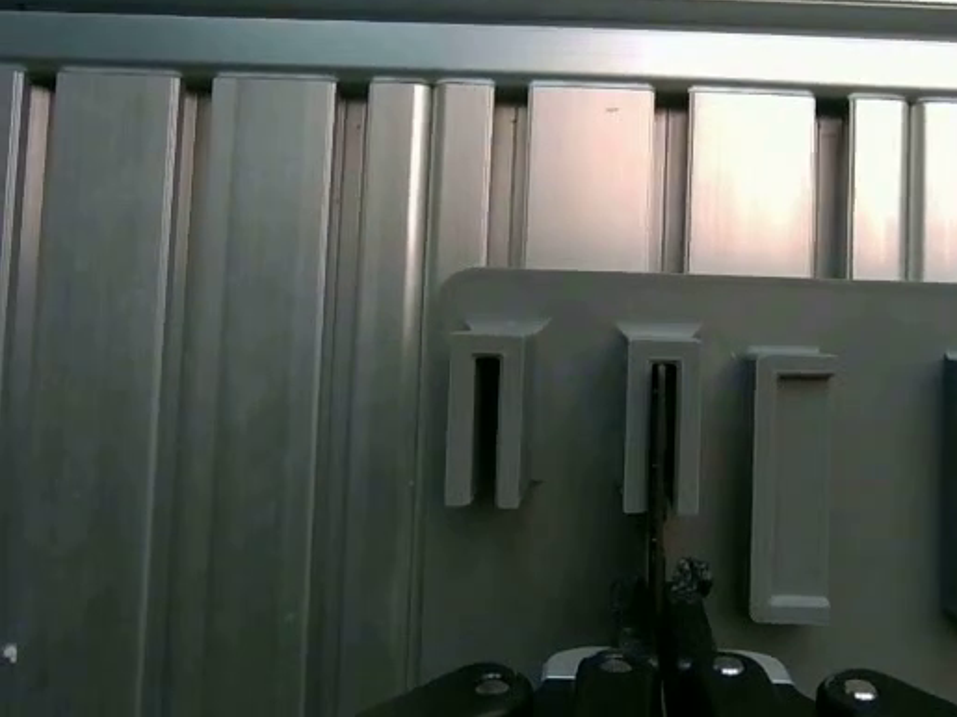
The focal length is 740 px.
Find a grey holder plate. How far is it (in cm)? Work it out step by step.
Location: (900, 467)
Endpoints: (799, 679), (813, 280)
Size in the image = sqrt((813 - 799)**2 + (679 - 280)**2) = 399 px
Real size ~ 9.3 cm
Distance from the camera = focal length * real size / size in the image = 740 * 9.3 / 399 = 17.2 cm
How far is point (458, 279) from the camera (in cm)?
17.5
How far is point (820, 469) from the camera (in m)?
0.165
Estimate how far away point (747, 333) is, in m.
0.172
